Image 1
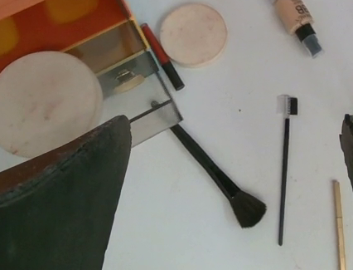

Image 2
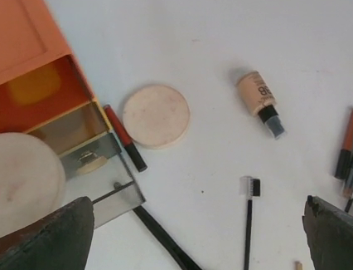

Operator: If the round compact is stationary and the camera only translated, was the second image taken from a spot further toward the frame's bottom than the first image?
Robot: No.
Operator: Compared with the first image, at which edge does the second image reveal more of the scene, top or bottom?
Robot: Top.
